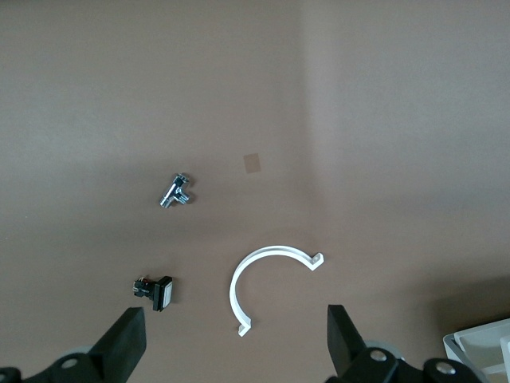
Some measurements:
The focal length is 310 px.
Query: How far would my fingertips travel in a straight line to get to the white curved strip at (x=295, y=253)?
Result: 36.2 centimetres
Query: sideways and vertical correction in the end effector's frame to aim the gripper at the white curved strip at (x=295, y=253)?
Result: right: 7.3 centimetres, then down: 6.6 centimetres
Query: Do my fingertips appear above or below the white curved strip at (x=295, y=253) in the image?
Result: below
